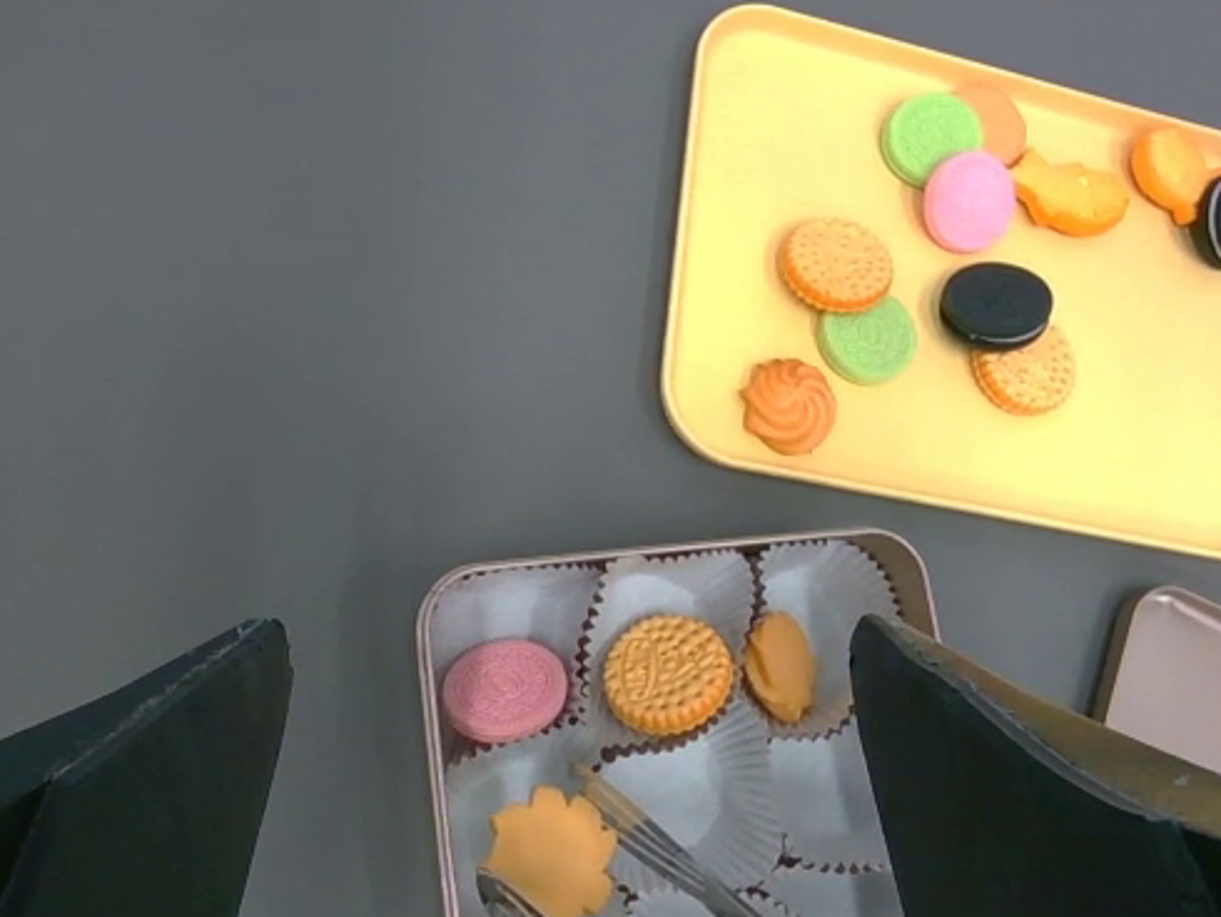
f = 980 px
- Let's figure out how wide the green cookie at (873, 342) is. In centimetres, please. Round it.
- around 3 centimetres
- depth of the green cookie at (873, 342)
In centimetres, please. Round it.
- around 42 centimetres
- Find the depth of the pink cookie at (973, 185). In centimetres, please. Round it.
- around 44 centimetres
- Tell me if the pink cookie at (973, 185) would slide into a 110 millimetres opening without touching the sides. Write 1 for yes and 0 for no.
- 1
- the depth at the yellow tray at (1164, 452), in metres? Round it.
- around 0.45 metres
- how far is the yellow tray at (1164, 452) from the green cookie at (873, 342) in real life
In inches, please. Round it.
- around 6 inches
